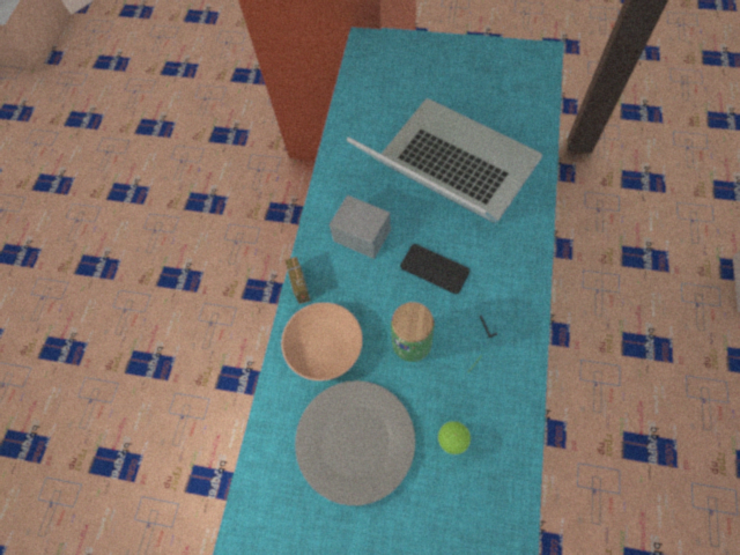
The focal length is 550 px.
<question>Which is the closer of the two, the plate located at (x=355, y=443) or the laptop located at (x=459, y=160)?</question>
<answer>plate</answer>
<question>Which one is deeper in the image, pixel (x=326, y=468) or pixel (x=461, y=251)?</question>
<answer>pixel (x=461, y=251)</answer>
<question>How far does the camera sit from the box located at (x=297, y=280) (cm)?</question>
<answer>124</answer>
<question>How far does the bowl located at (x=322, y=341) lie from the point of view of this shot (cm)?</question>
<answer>124</answer>
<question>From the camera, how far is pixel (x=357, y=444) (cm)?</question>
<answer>115</answer>
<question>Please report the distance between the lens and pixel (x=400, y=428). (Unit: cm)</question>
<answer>115</answer>
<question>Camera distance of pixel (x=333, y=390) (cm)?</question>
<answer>118</answer>
